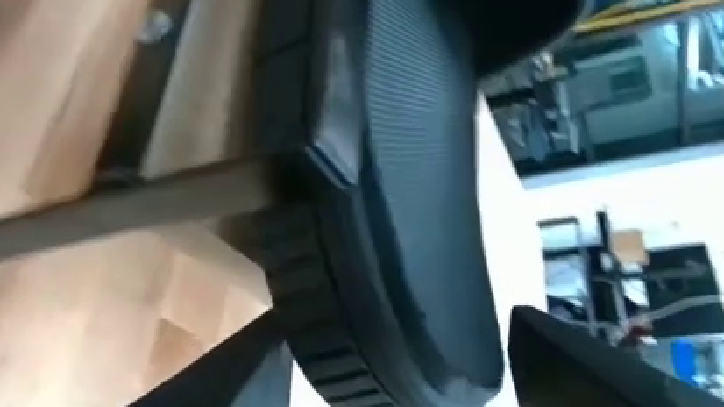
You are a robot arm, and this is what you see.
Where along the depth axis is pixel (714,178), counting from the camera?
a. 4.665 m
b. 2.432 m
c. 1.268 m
a
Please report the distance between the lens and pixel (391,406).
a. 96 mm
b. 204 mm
a
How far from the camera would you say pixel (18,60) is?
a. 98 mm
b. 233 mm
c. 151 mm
b
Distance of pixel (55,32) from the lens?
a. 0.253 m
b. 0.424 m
a
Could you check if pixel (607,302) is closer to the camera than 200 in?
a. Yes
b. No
a
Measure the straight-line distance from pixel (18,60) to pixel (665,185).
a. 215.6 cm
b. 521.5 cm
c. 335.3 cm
b
